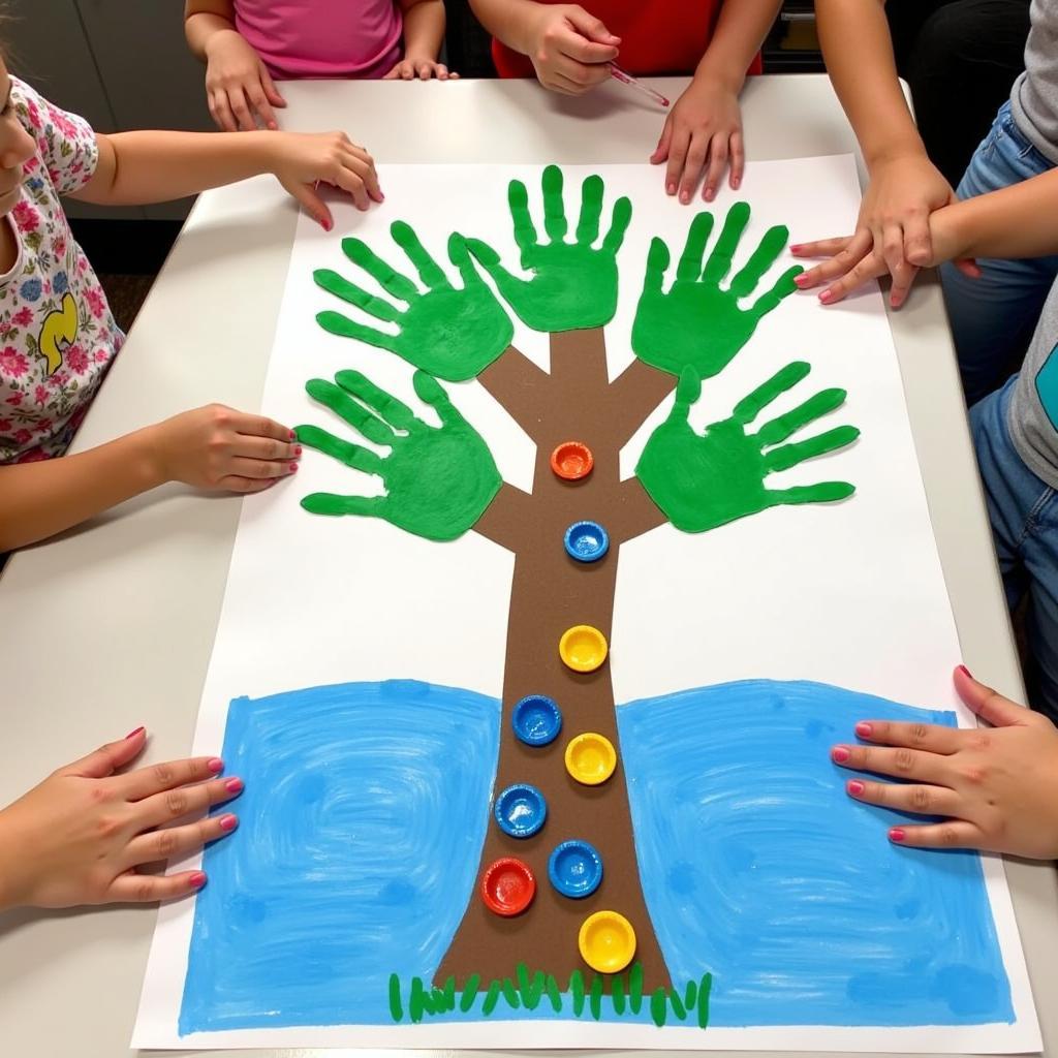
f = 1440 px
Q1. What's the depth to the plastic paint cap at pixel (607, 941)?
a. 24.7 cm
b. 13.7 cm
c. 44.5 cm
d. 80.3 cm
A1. d. 80.3 cm

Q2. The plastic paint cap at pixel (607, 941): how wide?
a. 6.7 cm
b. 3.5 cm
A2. b. 3.5 cm

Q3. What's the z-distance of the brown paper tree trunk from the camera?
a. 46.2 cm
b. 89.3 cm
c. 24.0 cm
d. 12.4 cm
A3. b. 89.3 cm

